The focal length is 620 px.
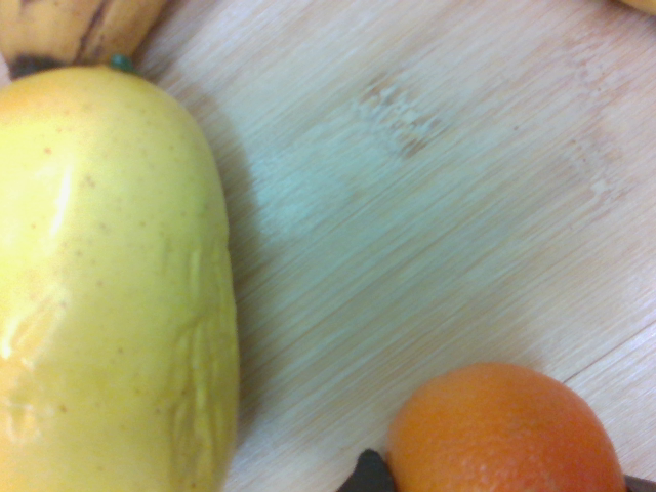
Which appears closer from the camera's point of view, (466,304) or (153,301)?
(153,301)

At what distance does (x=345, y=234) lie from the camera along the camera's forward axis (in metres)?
0.137

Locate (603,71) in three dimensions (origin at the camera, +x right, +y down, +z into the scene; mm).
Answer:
(58, -36, 133)

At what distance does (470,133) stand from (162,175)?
6.6cm

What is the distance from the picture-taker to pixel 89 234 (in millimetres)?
98

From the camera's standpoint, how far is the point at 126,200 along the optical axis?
10.2 centimetres

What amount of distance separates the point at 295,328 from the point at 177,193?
0.046 m

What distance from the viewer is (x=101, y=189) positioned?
3.96 inches

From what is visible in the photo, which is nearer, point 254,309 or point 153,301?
point 153,301

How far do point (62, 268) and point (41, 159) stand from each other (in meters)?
0.018

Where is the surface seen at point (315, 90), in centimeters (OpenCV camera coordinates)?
(-0.3, -3.2, 13.3)

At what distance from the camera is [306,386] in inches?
5.53

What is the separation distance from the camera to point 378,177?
135 millimetres

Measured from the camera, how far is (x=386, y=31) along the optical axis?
5.18 inches

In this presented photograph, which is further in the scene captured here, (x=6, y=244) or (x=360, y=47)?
(x=360, y=47)

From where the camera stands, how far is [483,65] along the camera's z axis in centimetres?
13.3

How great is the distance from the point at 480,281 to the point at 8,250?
9.3 centimetres

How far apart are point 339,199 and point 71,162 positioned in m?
0.056

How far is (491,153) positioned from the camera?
0.135 meters

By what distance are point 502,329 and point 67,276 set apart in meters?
0.091

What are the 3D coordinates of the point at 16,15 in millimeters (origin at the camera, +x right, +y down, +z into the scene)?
(-56, -40, 111)
